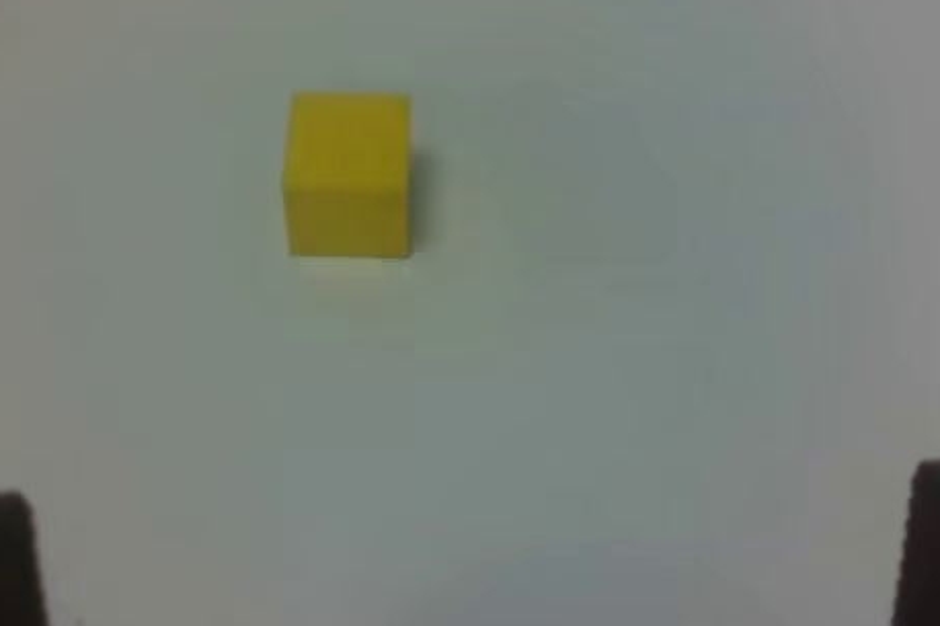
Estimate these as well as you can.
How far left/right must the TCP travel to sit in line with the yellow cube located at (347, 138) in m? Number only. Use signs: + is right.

-0.017

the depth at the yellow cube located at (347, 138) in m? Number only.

0.397

